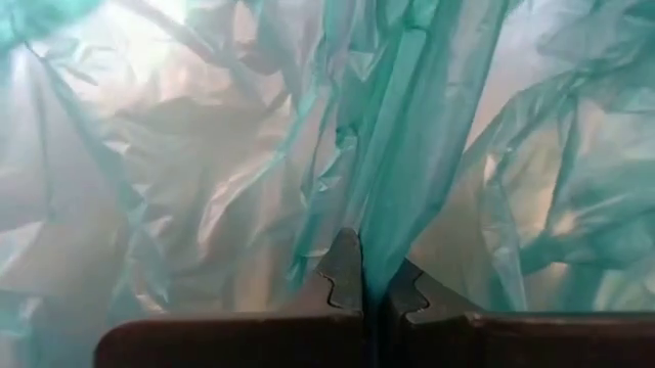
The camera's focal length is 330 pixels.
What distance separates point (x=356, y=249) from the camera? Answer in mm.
Roughly 85 millimetres.
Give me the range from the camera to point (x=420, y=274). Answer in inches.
I'd estimate 2.8 inches.
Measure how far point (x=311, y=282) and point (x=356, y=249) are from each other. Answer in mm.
Roughly 21 millimetres.
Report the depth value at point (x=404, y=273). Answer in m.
Roughly 0.072 metres from the viewpoint.
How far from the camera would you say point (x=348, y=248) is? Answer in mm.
86 millimetres, roughly.
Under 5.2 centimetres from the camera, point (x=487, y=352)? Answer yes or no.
yes
